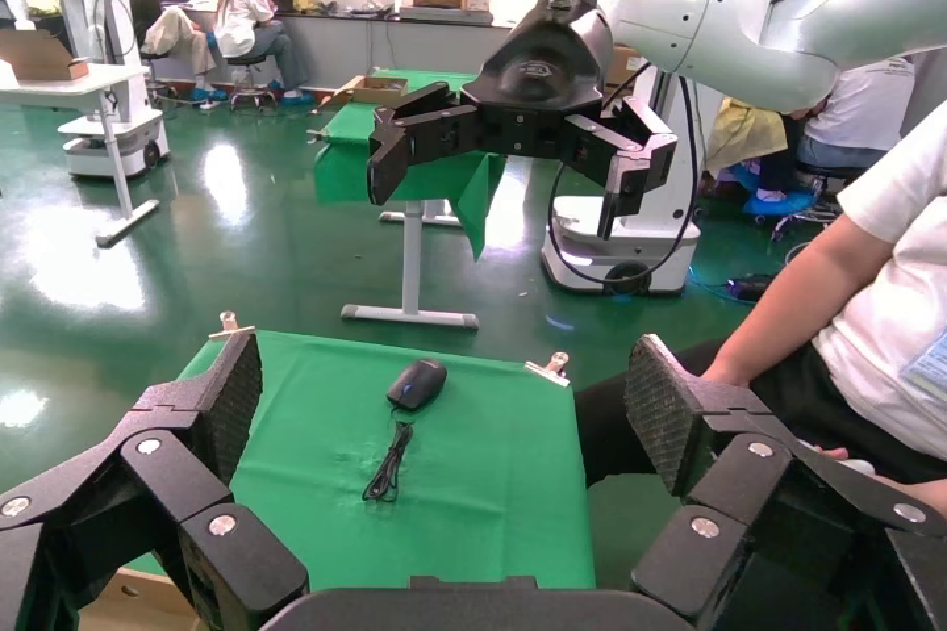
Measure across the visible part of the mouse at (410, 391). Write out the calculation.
Actual size: about 9.7 cm
Endpoints: (395, 407), (440, 362)
Size in pixels = sqrt((440 - 395)^2 + (407 - 362)^2) = 64 px
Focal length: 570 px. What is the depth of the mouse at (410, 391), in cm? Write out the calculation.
Distance = focal length * actual size / size in pixels = 570 * 9.7 / 64 = 86.4 cm
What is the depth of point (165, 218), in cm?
289.0
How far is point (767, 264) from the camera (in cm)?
268.7
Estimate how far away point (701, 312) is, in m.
2.32
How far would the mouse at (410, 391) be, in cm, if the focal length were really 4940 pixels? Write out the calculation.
Distance = focal length * actual size / size in pixels = 4940 * 9.7 / 64 = 748.7 cm
